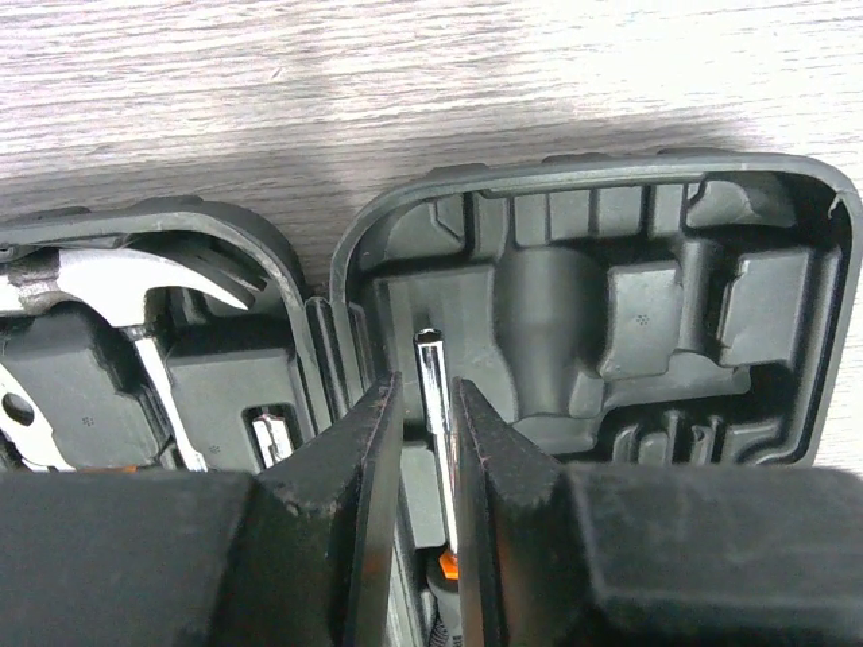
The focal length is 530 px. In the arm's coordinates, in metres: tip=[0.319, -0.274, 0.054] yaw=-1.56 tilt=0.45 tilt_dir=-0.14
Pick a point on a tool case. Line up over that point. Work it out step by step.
Tool case: at (645, 310)
Spot straight below the gripper: (423, 380)
Offset right in the picture ≈ 0.064 m
Offset up in the picture ≈ 0.019 m
Picture right, in the arm's axes = (cos(yaw), sin(yaw)) = (cos(-1.56), sin(-1.56)) = (0.011, -1.000)
Picture up, in the arm's axes = (-sin(yaw), cos(yaw)) = (1.000, 0.011)
Move = offset right · picture right + offset up · picture up = 0.064 · (0.011, -1.000) + 0.019 · (1.000, 0.011) = (0.020, -0.064) m
Target = tip + move = (0.319, -0.274) + (0.020, -0.064) = (0.339, -0.338) m
Distance to move = √(0.020² + (-0.064)²) = 0.067 m
Lined up already (within 0.02 m)? 0.067 ≥ 0.02, so no
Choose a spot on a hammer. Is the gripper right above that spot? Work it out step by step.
Hammer: at (112, 282)
Spot straight below the gripper: (423, 380)
Offset right in the picture ≈ -0.082 m
Offset up in the picture ≈ 0.029 m
Picture right, in the arm's axes = (cos(yaw), sin(yaw)) = (cos(-1.56), sin(-1.56)) = (0.011, -1.000)
Picture up, in the arm's axes = (-sin(yaw), cos(yaw)) = (1.000, 0.011)
Move = offset right · picture right + offset up · picture up = -0.082 · (0.011, -1.000) + 0.029 · (1.000, 0.011) = (0.028, 0.082) m
Target = tip + move = (0.319, -0.274) + (0.028, 0.082) = (0.347, -0.192) m
Distance to move = √(0.028² + 0.082²) = 0.087 m
Lined up (within 0.02 m)? 0.087 ≥ 0.02, so no
